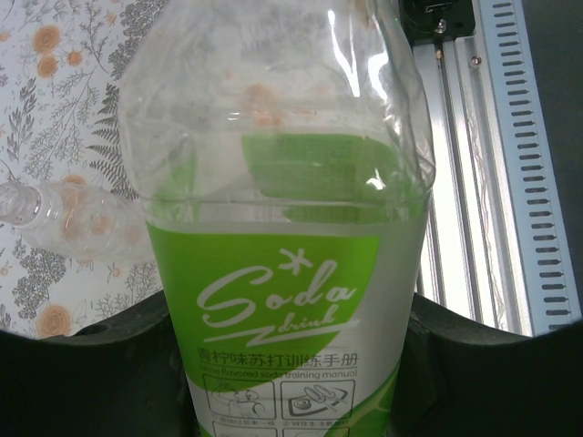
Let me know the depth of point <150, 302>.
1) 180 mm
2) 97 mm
2) 97 mm
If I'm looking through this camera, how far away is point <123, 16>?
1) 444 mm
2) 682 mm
1) 444 mm
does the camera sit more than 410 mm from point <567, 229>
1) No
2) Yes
1) No
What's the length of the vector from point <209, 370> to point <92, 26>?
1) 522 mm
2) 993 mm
1) 522 mm
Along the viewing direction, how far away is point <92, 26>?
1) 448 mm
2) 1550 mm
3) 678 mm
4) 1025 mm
1) 448 mm
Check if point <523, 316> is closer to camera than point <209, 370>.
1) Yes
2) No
2) No
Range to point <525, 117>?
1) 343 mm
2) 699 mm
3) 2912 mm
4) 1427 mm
1) 343 mm
